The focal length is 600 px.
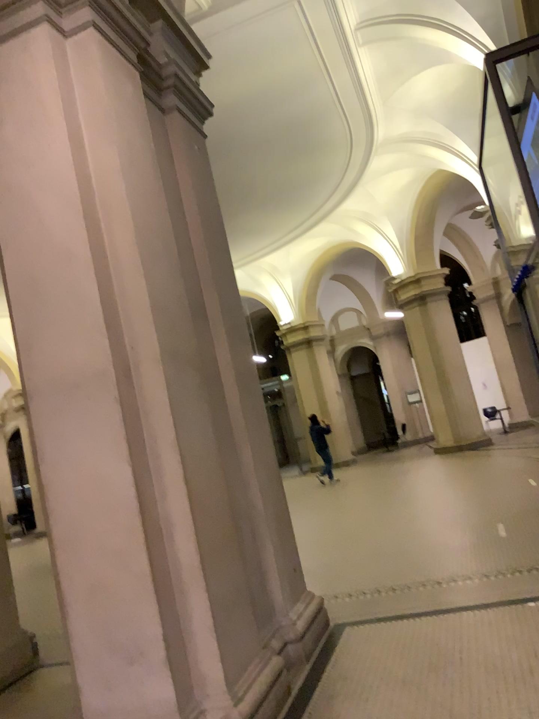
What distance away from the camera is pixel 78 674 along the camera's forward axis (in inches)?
117

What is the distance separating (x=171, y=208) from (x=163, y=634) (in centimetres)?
249

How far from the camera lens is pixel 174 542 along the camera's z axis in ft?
9.86

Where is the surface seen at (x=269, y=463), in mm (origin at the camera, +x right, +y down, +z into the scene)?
(10, 821, 4406)

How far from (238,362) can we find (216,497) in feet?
3.94

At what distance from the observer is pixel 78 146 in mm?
3248

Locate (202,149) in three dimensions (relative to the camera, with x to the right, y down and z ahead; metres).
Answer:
(-0.53, -1.61, 4.77)

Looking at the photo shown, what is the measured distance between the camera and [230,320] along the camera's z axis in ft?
14.4

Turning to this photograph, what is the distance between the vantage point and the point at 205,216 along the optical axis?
443 centimetres

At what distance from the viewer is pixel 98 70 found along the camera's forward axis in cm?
338

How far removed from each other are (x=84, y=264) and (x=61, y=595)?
1712mm

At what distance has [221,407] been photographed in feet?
12.9

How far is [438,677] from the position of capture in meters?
3.25

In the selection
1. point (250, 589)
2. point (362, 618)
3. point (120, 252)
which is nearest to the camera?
point (120, 252)

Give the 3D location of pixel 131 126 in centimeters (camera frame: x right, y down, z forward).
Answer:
(-81, -133, 355)

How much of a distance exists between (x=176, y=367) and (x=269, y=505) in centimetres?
150

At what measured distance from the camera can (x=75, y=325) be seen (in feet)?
10.3

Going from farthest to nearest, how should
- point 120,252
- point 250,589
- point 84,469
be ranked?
1. point 250,589
2. point 120,252
3. point 84,469

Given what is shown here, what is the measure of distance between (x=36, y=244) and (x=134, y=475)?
1.35m

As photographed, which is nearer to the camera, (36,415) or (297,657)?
(36,415)

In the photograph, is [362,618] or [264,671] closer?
[264,671]

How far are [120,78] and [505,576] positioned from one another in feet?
14.7
